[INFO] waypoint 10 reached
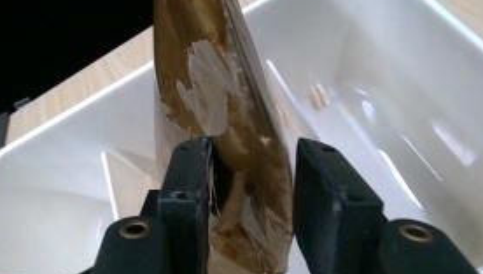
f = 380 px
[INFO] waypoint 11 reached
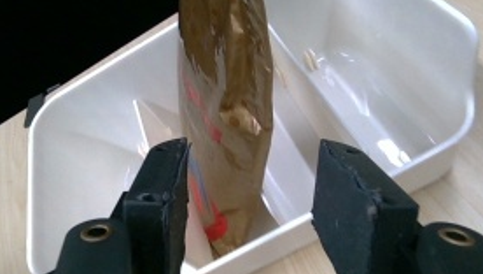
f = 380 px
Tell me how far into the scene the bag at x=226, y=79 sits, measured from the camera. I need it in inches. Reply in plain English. The camera is 5.9in from the bag at x=226, y=79.
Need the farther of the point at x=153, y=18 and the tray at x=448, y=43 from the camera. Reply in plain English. The point at x=153, y=18 is farther.
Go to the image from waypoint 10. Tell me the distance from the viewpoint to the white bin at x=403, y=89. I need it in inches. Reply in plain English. The depth is 8.4in.
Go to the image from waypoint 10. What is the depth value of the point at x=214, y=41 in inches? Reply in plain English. Roughly 3.5in from the viewpoint.
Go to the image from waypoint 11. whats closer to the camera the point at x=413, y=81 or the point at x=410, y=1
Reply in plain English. Should be the point at x=410, y=1.
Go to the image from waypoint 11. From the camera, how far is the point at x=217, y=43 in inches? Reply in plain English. It's 5.8in away.
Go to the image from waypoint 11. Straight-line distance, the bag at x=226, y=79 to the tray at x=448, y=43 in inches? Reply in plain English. About 4.3in.
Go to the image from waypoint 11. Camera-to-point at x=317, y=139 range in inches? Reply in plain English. That's 10.4in.
